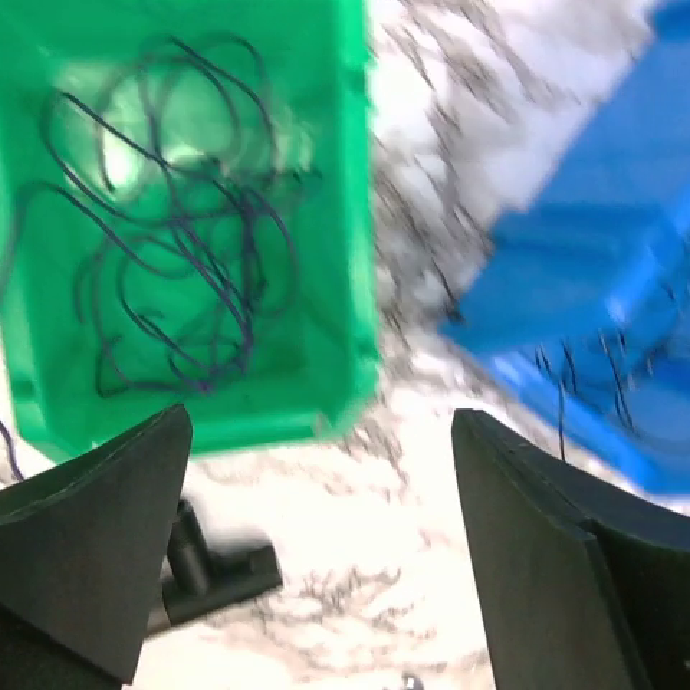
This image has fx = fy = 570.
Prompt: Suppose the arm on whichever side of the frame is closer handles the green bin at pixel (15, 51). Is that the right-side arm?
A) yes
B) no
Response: B

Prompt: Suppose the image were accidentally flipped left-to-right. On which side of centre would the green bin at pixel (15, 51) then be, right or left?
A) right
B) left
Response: A

